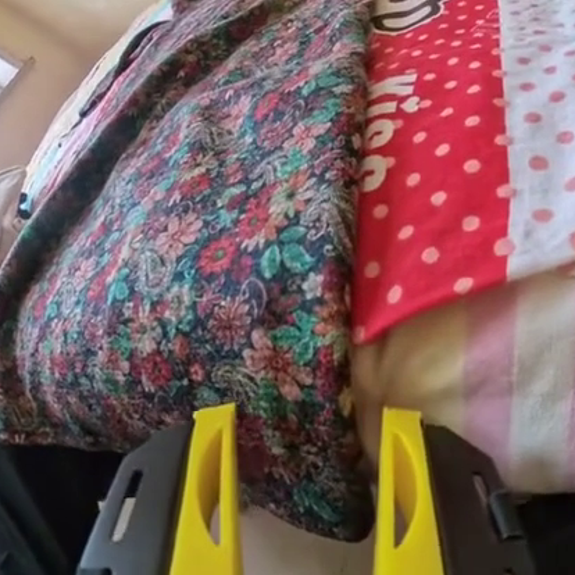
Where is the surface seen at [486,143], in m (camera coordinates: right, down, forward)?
(0.090, -0.073, 0.171)

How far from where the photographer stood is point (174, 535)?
66mm

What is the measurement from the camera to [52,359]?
340 millimetres

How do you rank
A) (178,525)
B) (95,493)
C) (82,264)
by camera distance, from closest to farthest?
1. (178,525)
2. (82,264)
3. (95,493)

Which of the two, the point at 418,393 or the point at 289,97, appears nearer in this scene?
the point at 418,393

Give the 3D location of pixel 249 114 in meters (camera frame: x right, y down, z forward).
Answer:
(-0.030, -0.139, 0.307)

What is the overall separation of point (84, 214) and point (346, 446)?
427mm

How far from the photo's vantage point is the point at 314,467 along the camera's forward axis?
173 mm

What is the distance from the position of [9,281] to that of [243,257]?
1.385 ft

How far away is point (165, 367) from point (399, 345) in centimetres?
14.1

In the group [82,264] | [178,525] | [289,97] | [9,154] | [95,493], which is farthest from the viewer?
[9,154]

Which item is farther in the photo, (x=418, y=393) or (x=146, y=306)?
(x=146, y=306)

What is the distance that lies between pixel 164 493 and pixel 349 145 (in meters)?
0.183

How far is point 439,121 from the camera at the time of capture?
19.8 centimetres

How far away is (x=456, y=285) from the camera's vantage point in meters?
0.138

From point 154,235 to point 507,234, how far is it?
0.223 metres

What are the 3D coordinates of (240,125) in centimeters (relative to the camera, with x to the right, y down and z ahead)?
(-3.6, -13.1, 31.1)

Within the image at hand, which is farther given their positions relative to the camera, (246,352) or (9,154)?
(9,154)

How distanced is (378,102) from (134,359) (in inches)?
8.89

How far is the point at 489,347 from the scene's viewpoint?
136 mm

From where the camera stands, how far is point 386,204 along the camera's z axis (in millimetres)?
188

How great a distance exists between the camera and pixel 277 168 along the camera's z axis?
0.237m

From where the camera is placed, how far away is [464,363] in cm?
14.1
